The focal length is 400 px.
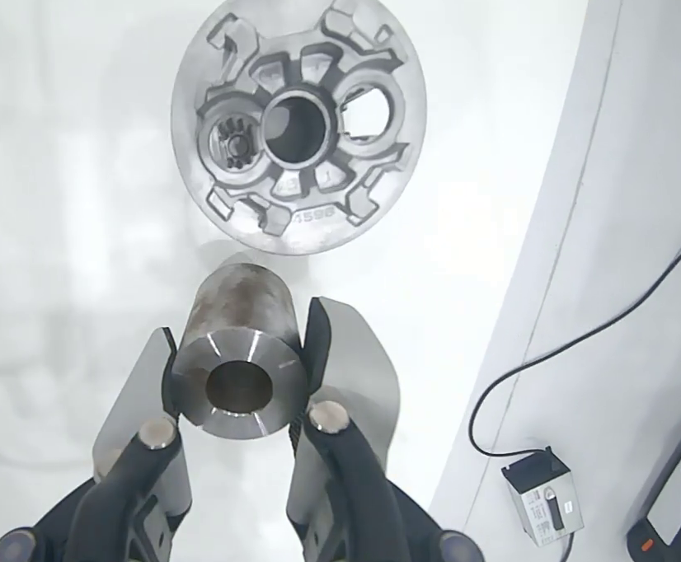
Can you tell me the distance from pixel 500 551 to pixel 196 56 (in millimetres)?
1358

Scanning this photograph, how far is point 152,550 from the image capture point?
6.7 cm

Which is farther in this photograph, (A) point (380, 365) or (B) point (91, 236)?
(B) point (91, 236)

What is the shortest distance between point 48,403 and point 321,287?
0.444ft

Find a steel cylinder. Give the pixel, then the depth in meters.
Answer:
(235, 316), 0.103 meters

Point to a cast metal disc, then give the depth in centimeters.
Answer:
(299,134), 9.4 centimeters

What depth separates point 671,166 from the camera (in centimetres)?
83.7

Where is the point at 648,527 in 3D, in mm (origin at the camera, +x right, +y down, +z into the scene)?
(843, 675, 1163)

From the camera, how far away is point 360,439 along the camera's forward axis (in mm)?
80

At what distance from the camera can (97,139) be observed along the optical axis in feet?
0.428

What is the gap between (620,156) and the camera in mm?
801

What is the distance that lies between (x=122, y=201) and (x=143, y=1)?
6.7cm

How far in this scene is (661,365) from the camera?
3.228 ft

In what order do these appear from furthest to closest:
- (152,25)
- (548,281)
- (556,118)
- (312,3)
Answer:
(548,281), (556,118), (152,25), (312,3)

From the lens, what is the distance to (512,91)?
0.162 m

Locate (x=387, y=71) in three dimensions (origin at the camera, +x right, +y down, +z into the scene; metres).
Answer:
(0.010, -0.046, 0.094)

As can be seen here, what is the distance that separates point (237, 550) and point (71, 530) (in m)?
0.183

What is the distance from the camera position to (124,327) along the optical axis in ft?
0.505

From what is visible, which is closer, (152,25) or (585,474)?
(152,25)
